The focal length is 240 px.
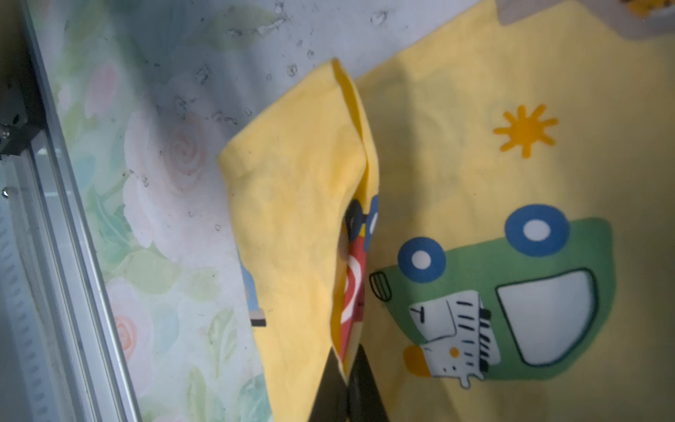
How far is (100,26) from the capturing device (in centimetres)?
18.4

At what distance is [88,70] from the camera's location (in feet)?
0.623

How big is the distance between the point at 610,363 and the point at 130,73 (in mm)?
302

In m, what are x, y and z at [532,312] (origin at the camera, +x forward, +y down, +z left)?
(0.091, 0.034, -0.074)

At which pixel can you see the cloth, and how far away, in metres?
(456, 153), 0.099 metres

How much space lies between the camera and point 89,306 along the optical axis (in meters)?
0.189

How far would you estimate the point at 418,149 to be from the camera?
103 millimetres

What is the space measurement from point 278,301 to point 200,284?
0.197 ft

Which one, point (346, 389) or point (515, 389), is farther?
point (515, 389)

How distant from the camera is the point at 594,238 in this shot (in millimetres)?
85

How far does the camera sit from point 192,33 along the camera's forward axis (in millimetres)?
153

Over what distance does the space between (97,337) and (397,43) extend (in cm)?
28.2

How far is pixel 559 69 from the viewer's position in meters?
0.088

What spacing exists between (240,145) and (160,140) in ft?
0.244

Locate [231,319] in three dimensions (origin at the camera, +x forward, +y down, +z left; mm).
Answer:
(142, 57, 65)

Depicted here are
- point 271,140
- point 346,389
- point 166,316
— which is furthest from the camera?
point 166,316

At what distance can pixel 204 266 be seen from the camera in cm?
14.9

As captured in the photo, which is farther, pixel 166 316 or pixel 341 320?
pixel 166 316
